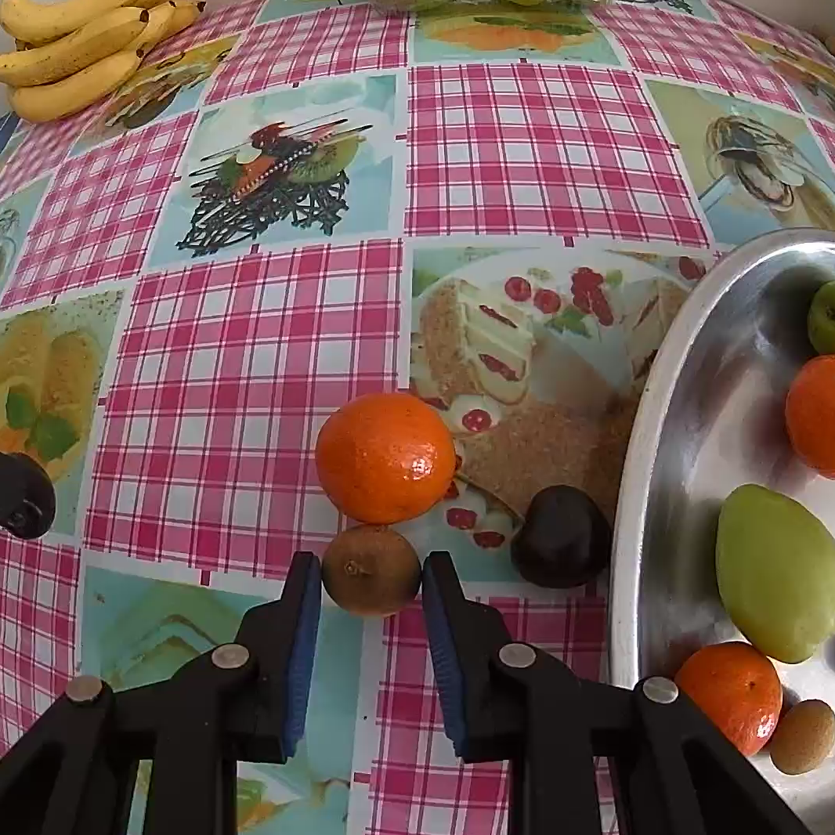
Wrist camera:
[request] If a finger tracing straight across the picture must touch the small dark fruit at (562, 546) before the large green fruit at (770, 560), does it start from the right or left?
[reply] Left.
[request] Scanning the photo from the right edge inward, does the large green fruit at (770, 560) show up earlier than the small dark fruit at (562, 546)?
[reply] Yes.
